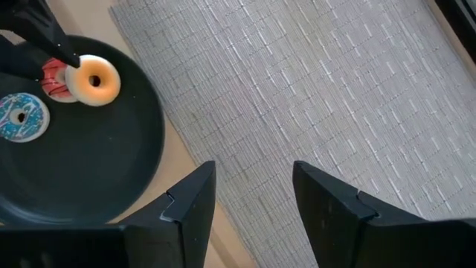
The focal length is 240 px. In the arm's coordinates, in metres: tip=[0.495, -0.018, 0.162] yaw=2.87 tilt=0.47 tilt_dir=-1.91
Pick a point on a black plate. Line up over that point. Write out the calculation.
Black plate: at (76, 174)
Where the gripper would land: (241, 166)
Gap right in the image: about -0.173 m
Gap up in the image: about -0.009 m
Image right, in the arm's axes = (cos(yaw), sin(yaw)) = (cos(2.87), sin(2.87)) = (-0.963, 0.268)
Image up, in the arm's axes = (-sin(yaw), cos(yaw)) = (-0.268, -0.963)
Move = gap right * image right + gap up * image up = -0.173 * (-0.963, 0.268) + (-0.009) * (-0.268, -0.963) = (0.169, -0.038) m
Target = tip + move = (0.495, -0.018) + (0.169, -0.038) = (0.664, -0.056) m
Distance to move = sqrt(0.169^2 + (-0.038)^2) = 0.173 m
Lined up before the move (within 0.02 m)? 0.173 >= 0.02, so no
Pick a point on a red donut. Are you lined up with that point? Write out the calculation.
Red donut: at (53, 83)
Where the gripper would land: (241, 166)
Gap right in the image: about -0.190 m
Gap up in the image: about 0.083 m
Image right, in the arm's axes = (cos(yaw), sin(yaw)) = (cos(2.87), sin(2.87)) = (-0.963, 0.268)
Image up, in the arm's axes = (-sin(yaw), cos(yaw)) = (-0.268, -0.963)
Move = gap right * image right + gap up * image up = -0.190 * (-0.963, 0.268) + 0.083 * (-0.268, -0.963) = (0.161, -0.131) m
Target = tip + move = (0.495, -0.018) + (0.161, -0.131) = (0.656, -0.149) m
Distance to move = sqrt(0.161^2 + (-0.131)^2) = 0.208 m
Lined up (within 0.02 m)? 0.208 >= 0.02, so no
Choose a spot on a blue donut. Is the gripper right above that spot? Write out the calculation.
Blue donut: at (24, 110)
Where the gripper would land: (241, 166)
Gap right in the image: about -0.217 m
Gap up in the image: about 0.055 m
Image right, in the arm's axes = (cos(yaw), sin(yaw)) = (cos(2.87), sin(2.87)) = (-0.963, 0.268)
Image up, in the arm's axes = (-sin(yaw), cos(yaw)) = (-0.268, -0.963)
Move = gap right * image right + gap up * image up = -0.217 * (-0.963, 0.268) + 0.055 * (-0.268, -0.963) = (0.194, -0.111) m
Target = tip + move = (0.495, -0.018) + (0.194, -0.111) = (0.689, -0.129) m
Distance to move = sqrt(0.194^2 + (-0.111)^2) = 0.224 m
Lined up (within 0.02 m)? 0.224 >= 0.02, so no
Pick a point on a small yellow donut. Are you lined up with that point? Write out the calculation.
Small yellow donut: at (93, 80)
Where the gripper would land: (241, 166)
Gap right in the image: about -0.155 m
Gap up in the image: about 0.088 m
Image right, in the arm's axes = (cos(yaw), sin(yaw)) = (cos(2.87), sin(2.87)) = (-0.963, 0.268)
Image up, in the arm's axes = (-sin(yaw), cos(yaw)) = (-0.268, -0.963)
Move = gap right * image right + gap up * image up = -0.155 * (-0.963, 0.268) + 0.088 * (-0.268, -0.963) = (0.126, -0.126) m
Target = tip + move = (0.495, -0.018) + (0.126, -0.126) = (0.621, -0.144) m
Distance to move = sqrt(0.126^2 + (-0.126)^2) = 0.178 m
Lined up (within 0.02 m)? 0.178 >= 0.02, so no
